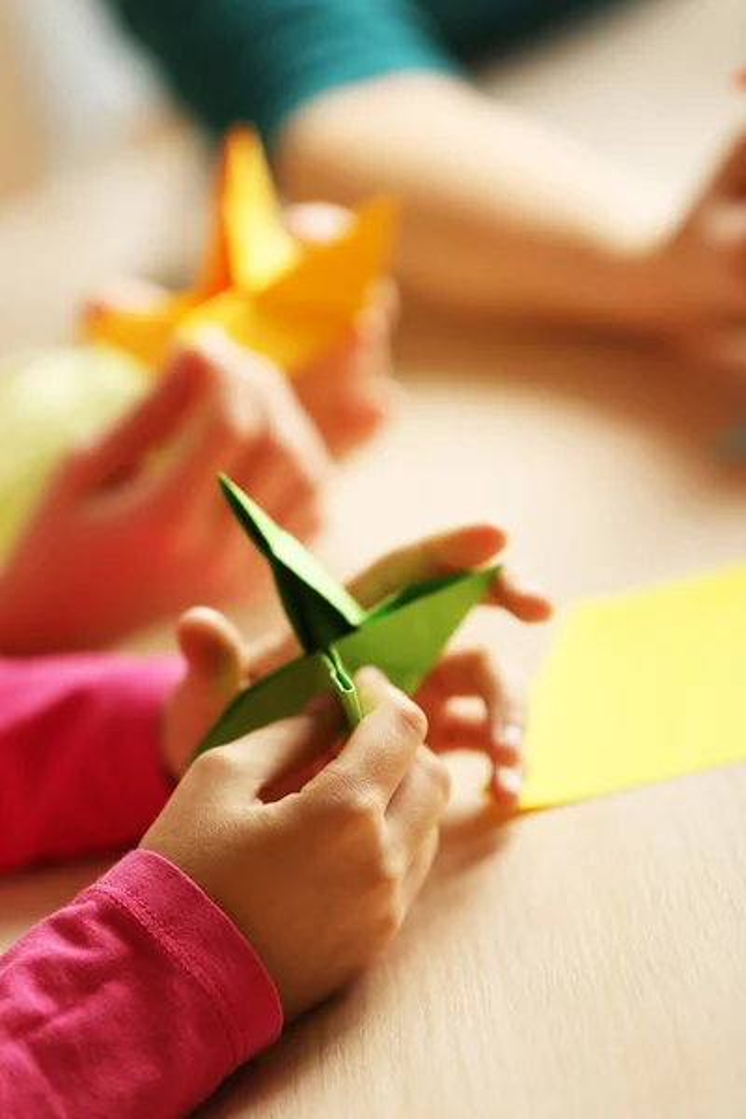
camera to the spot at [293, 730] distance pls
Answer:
54.8 cm.
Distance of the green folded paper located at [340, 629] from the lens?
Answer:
55.5 cm.
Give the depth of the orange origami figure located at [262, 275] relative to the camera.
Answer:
76.5 cm.
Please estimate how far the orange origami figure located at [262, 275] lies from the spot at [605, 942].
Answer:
32.9 cm.
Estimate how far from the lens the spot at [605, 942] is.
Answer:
53.2 cm.
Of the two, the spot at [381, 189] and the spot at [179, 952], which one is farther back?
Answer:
The spot at [381, 189].
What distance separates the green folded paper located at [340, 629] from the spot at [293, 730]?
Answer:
3.1 cm.
